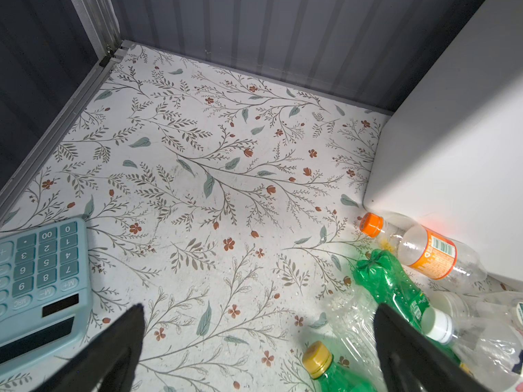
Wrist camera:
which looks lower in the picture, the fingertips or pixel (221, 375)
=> Pixel (221, 375).
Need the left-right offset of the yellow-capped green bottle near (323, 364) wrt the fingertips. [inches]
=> Right by 2.8 inches.
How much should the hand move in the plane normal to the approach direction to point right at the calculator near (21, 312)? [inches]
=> Left by 9.4 inches, down by 4.9 inches.
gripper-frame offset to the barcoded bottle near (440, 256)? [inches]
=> Right by 9.3 inches, down by 4.8 inches, forward by 6.5 inches.
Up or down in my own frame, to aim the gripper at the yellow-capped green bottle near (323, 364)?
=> Down.
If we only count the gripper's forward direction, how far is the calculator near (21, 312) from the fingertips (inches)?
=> Around 3.9 inches.
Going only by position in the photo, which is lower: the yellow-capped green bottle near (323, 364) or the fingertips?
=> The yellow-capped green bottle near (323, 364).
